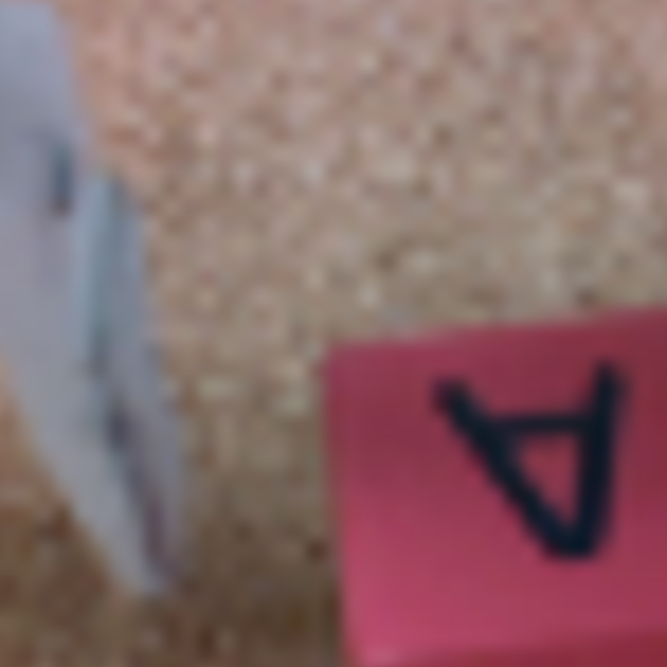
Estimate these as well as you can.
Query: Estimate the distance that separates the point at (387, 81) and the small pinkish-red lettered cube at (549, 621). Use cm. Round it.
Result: ~10 cm
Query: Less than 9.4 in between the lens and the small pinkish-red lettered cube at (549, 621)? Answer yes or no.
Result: Yes
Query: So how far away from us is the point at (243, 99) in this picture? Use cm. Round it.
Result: ~25 cm
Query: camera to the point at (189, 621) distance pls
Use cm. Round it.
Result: ~19 cm
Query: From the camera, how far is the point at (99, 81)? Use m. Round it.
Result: ~0.25 m
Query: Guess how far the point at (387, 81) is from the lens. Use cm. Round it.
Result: ~25 cm
